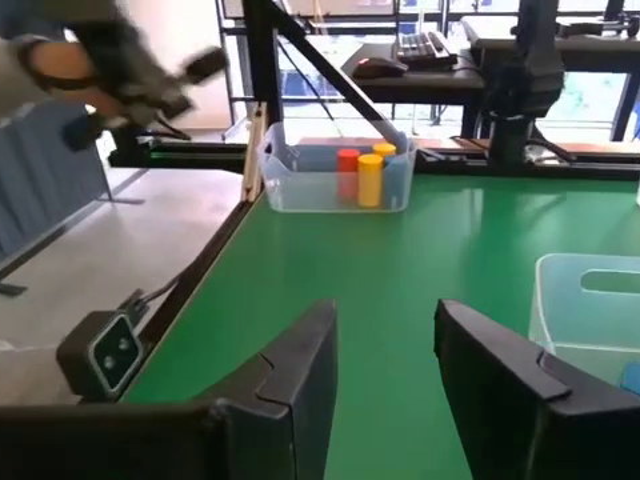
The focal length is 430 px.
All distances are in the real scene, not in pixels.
the spot at pixel (634, 191) distance from the spot at pixel (95, 346) ... 657 millimeters
range to the spot at pixel (70, 232) ... 2319 millimeters
the spot at pixel (587, 90) to the spot at pixel (70, 232) dist ... 3176 millimeters
